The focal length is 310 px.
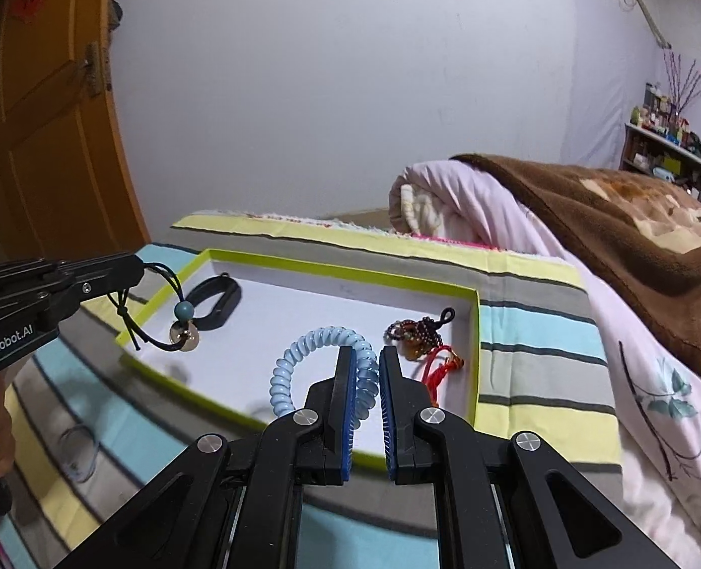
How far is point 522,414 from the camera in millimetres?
179

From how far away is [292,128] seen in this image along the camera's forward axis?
1094mm

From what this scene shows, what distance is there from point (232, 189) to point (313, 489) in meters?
1.263

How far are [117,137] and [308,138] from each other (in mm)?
734

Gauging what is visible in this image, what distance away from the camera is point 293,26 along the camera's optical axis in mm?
832

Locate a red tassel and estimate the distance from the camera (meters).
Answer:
(442,373), 0.210 meters

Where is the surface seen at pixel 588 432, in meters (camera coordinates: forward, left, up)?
(0.154, -0.169, -0.108)

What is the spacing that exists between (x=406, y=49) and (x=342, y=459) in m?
1.325

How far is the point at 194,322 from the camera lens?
0.254 metres

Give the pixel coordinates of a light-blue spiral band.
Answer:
(287, 367)

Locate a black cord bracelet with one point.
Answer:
[181,326]

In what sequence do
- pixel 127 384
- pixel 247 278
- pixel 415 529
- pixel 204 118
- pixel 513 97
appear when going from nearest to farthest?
pixel 415 529
pixel 127 384
pixel 247 278
pixel 204 118
pixel 513 97

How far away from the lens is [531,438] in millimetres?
59

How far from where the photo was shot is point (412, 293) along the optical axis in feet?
0.864

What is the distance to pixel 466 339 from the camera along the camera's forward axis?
0.774 ft

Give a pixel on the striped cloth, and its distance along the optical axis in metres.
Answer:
(543, 333), 0.233 metres

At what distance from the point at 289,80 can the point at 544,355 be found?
1187mm

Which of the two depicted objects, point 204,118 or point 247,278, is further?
point 204,118

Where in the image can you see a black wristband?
(216, 301)

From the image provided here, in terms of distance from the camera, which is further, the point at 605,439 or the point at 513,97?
the point at 513,97

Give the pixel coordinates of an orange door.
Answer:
(40,117)

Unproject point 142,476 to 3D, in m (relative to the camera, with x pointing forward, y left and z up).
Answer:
(0.151, 0.149, -0.136)

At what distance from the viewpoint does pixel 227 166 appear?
113.9 cm
